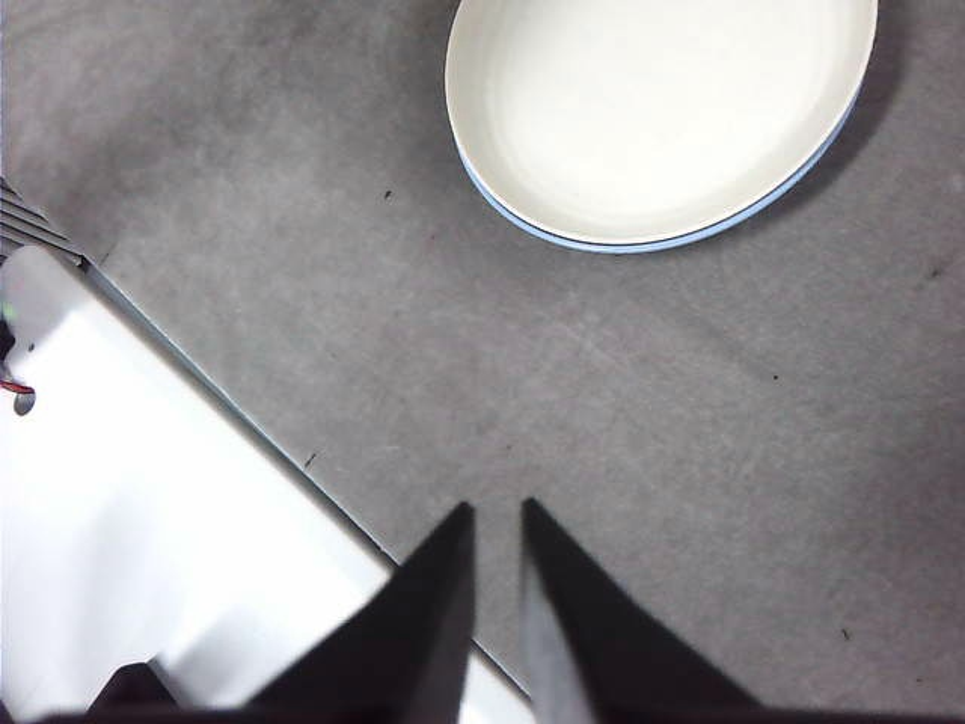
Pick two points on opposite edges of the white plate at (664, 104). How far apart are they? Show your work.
Physical size ≈ 18.5 cm
Opposite edges: (451, 126), (842, 126)
Size in the image = 842 − 451 = 391 px
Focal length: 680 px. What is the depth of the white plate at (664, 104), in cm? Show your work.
Distance = focal length × physical size / size in the image = 680 × 18.5 / 391 = 32.2 cm
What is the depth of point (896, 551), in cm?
27.2
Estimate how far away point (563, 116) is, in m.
0.360
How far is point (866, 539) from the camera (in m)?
0.276
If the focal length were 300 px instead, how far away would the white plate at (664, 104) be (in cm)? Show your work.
Distance = focal length × physical size / size in the image = 300 × 18.5 / 391 = 14.2 cm
